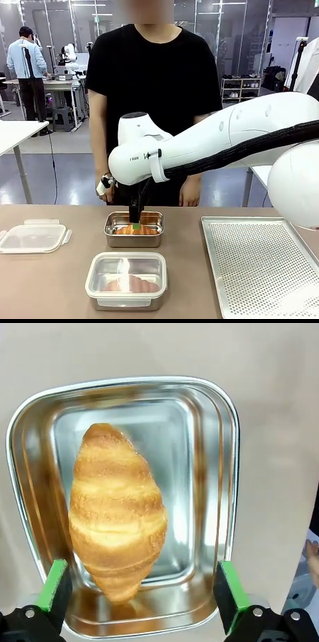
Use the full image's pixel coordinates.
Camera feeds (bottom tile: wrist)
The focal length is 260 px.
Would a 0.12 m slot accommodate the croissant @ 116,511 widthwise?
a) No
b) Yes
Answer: b) Yes
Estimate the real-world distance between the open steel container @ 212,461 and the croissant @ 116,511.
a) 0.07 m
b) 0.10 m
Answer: a) 0.07 m
